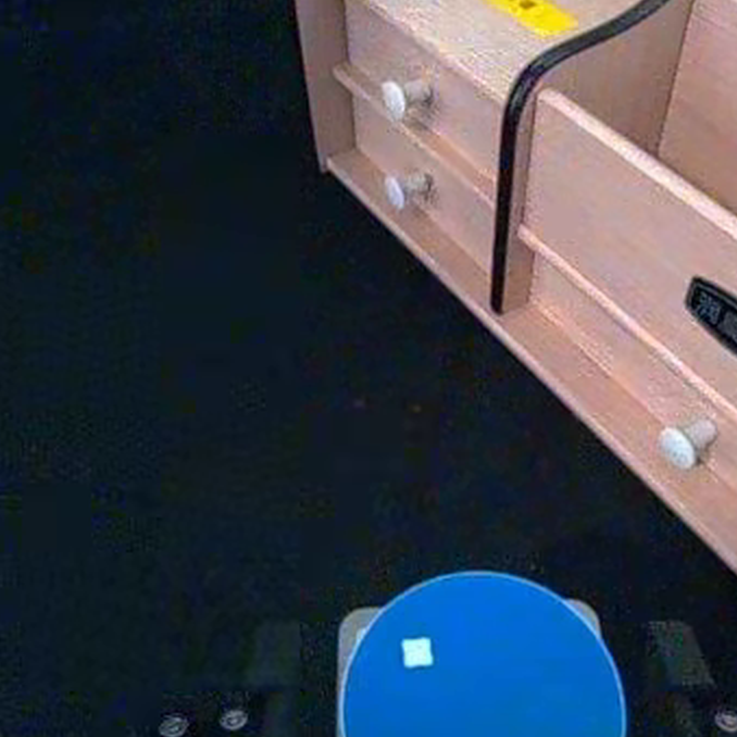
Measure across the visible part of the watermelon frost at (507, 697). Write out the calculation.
Physical size ~ 5.3 cm
Opposite edges: (341, 702), (623, 695)
Size in the image = sqrt((623 - 341)**2 + (702 - 695)**2) = 282 px
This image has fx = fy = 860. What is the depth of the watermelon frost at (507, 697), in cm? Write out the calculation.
Depth = focal length * physical size / size in the image = 860 * 5.3 / 282 = 16.2 cm
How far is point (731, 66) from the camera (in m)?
0.240
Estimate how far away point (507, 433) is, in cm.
27.0
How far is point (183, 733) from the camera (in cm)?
13.2
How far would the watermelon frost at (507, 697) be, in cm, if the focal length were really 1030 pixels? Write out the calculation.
Depth = focal length * physical size / size in the image = 1030 * 5.3 / 282 = 19.4 cm
